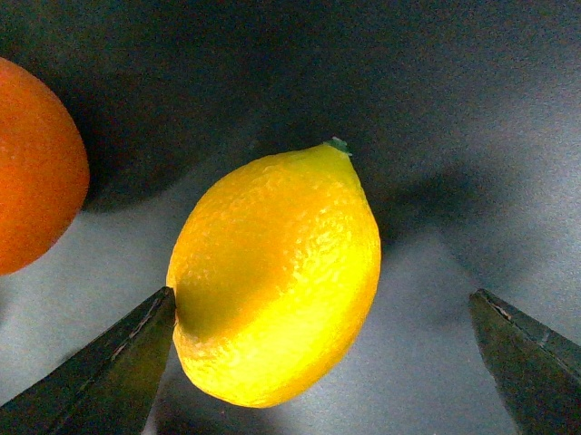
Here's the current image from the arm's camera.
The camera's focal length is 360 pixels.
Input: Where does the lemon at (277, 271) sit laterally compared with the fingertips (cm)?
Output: 1.1 to the left
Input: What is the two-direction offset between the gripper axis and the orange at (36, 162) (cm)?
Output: 10.0 to the left; 2.3 up
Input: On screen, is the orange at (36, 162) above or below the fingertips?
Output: above
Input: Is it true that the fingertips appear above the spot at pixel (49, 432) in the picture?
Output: yes
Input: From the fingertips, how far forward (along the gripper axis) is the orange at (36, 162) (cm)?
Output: 4.7
